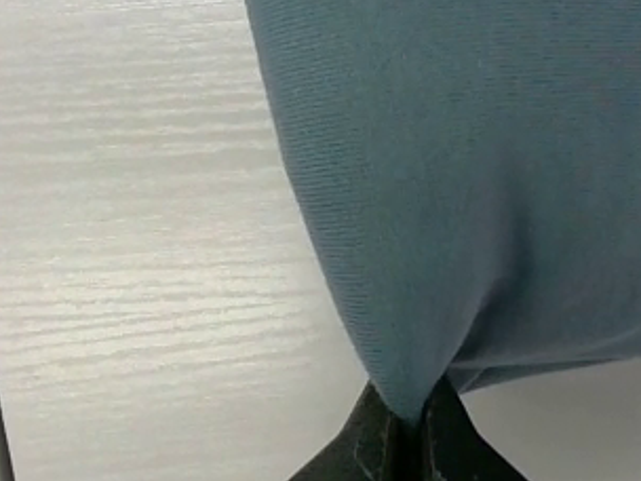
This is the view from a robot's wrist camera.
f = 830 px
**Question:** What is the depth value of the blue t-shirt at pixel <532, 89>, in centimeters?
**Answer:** 13.1cm

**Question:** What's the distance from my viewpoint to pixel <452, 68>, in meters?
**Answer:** 0.129m

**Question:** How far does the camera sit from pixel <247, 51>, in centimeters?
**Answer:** 17.8cm

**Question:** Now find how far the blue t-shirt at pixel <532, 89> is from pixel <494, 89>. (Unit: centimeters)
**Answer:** 0.6cm

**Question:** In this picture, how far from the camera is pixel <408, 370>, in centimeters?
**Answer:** 12.8cm

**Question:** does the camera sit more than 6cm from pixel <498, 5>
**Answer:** yes

